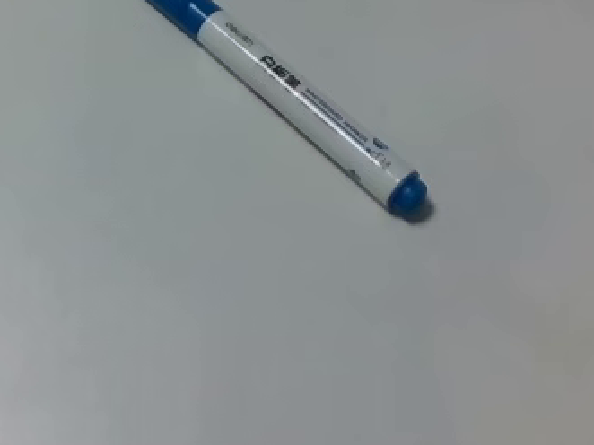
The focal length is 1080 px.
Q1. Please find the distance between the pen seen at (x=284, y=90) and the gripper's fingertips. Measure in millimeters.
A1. 264

